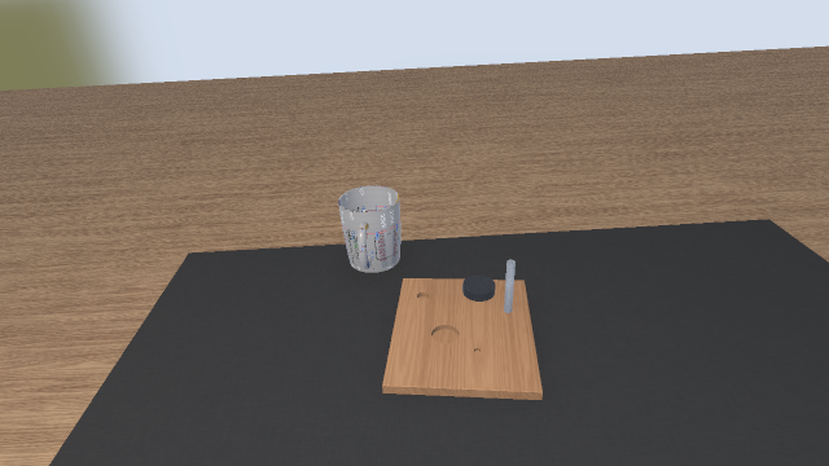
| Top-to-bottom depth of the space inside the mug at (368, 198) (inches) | 3 |
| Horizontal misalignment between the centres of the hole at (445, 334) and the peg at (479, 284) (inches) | 3 |
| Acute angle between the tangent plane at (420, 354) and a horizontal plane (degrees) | 0 |
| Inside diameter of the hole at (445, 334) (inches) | 1 |
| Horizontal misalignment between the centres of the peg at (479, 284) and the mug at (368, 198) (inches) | 6 |
